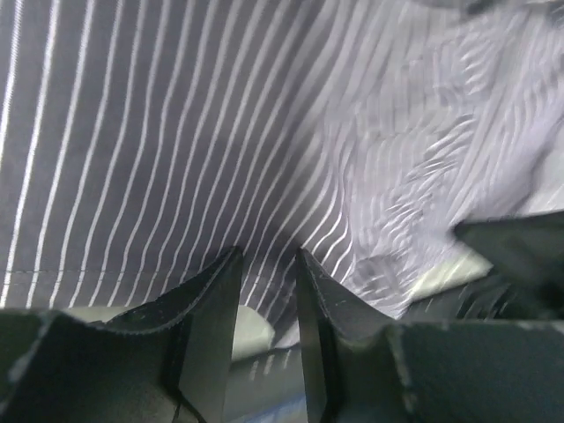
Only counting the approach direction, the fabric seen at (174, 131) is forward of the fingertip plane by 17 millimetres.
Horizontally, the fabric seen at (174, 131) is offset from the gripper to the left.
